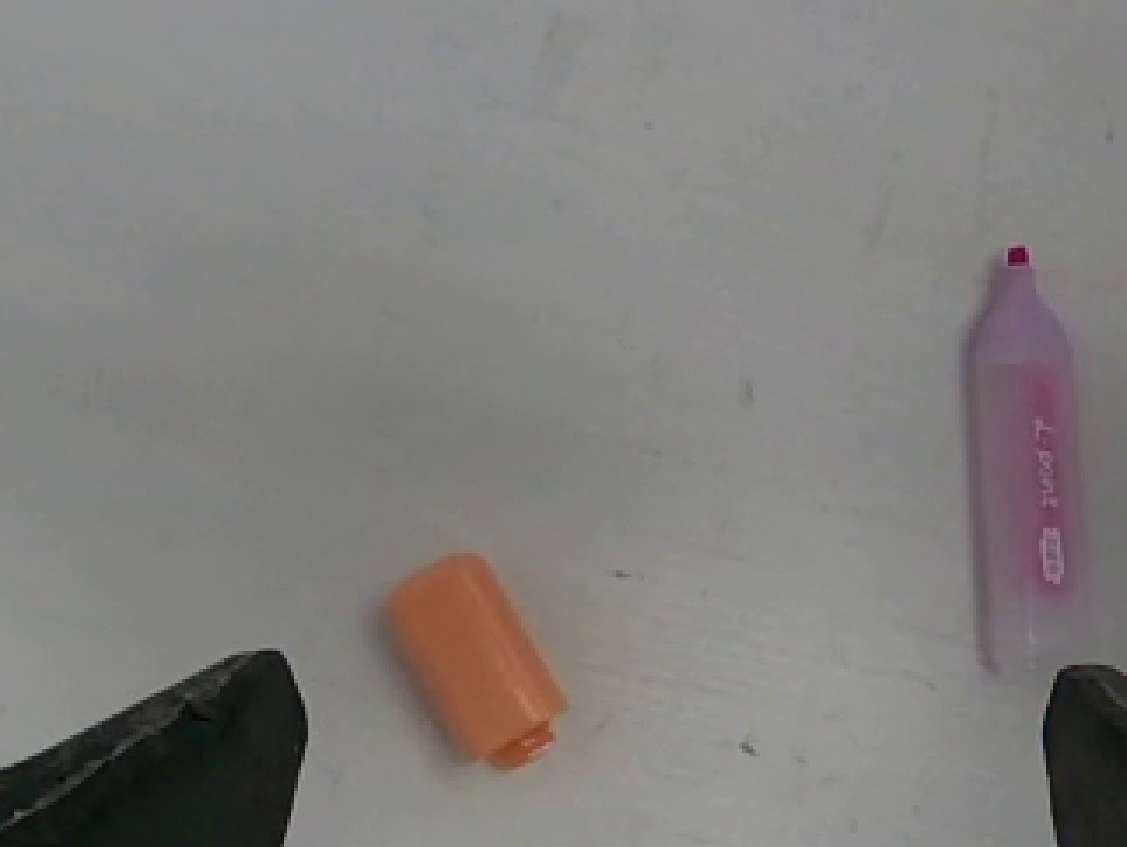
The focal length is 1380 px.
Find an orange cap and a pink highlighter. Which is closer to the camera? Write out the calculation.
Orange cap: pixel (456, 631), depth ≈ 28.2 cm
Pink highlighter: pixel (1041, 628), depth ≈ 31.2 cm
Compare the depths: 28.2 < 31.2
Answer: orange cap
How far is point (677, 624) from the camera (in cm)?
30.6
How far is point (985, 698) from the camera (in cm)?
31.6
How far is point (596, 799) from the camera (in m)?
0.296
